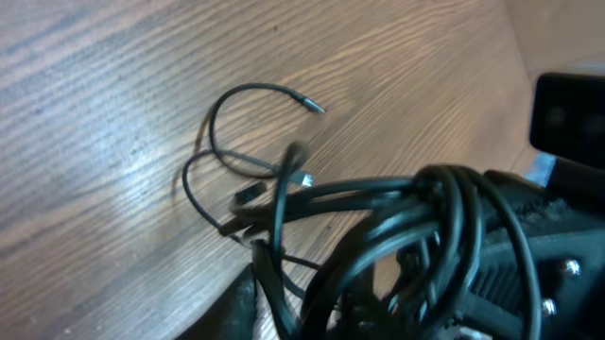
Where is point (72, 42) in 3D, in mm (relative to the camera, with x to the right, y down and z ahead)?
(-179, -99, 235)

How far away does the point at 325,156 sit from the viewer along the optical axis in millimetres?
369

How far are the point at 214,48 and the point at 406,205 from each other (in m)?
0.27

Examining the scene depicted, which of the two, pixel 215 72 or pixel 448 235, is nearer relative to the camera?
pixel 448 235

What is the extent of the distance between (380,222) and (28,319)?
0.27 m

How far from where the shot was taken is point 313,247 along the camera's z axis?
0.35 metres

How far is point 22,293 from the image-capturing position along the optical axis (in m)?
0.21

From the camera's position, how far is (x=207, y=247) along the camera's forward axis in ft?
0.94

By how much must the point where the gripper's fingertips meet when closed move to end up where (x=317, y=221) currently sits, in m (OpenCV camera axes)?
(0.017, 0.025, 0.261)

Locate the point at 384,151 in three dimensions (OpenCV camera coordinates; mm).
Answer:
(112, -26, 427)

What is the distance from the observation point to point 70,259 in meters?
0.23

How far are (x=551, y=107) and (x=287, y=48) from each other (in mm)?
265

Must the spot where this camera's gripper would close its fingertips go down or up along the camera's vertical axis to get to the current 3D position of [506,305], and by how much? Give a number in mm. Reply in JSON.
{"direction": "down", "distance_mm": 22}

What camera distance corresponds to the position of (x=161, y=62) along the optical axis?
27.1 centimetres

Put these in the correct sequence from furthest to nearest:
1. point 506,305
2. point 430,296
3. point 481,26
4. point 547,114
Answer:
point 481,26 > point 547,114 > point 506,305 > point 430,296

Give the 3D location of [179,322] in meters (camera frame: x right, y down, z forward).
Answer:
(-0.109, 0.133, 0.268)

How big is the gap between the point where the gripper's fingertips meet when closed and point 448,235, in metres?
0.05

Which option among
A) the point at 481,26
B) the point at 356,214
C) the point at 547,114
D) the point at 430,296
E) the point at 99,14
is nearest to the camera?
the point at 430,296

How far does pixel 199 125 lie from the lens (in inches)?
11.31

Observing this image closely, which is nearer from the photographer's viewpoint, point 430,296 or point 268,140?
point 430,296

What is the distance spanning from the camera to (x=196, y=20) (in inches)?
11.43

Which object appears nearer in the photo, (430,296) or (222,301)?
(222,301)

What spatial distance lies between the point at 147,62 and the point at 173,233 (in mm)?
151

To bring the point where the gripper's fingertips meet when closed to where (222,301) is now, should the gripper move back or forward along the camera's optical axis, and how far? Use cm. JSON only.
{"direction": "back", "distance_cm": 2.8}

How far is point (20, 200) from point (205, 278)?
15.1cm

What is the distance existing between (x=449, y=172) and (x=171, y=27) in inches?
10.95

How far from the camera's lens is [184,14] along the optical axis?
0.28 m
